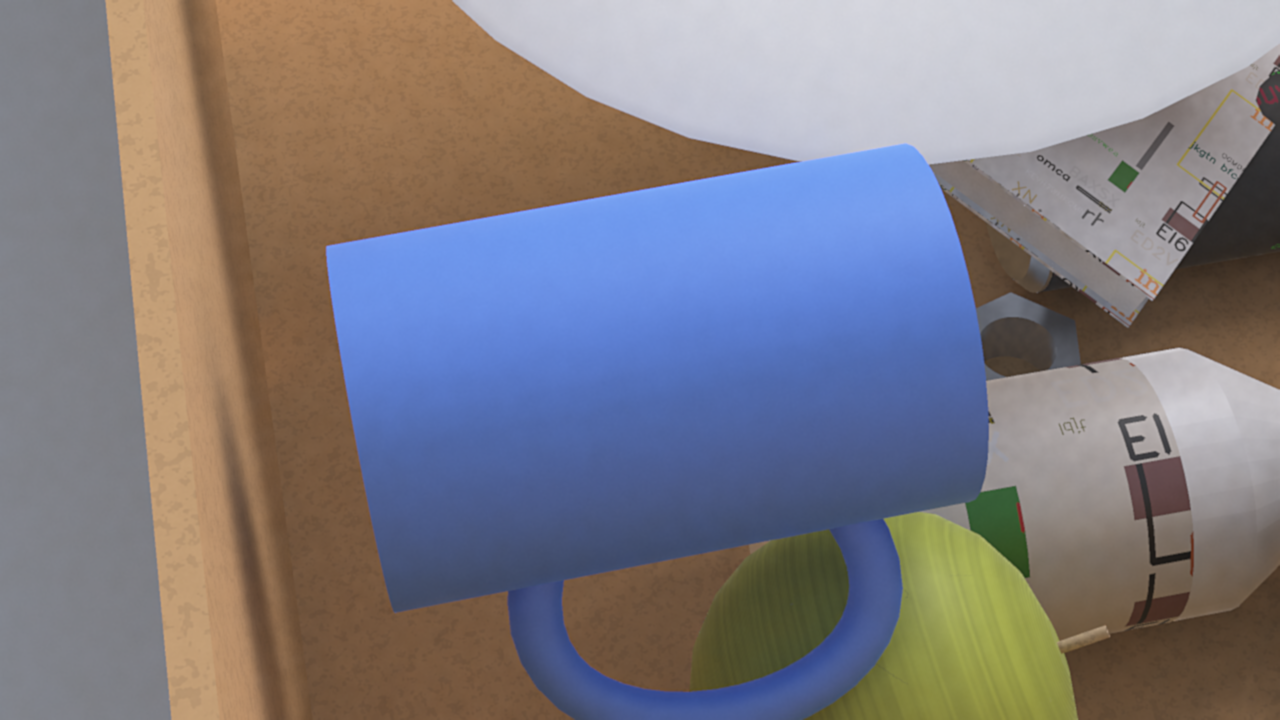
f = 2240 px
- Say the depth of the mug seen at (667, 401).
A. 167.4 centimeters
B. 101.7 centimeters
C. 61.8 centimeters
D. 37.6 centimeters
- D.
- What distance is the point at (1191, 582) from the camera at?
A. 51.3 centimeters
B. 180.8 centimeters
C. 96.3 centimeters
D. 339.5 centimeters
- A.
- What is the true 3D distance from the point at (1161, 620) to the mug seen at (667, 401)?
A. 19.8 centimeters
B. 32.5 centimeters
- A.
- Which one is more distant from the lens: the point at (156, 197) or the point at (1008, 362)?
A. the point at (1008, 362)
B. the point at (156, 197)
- A.
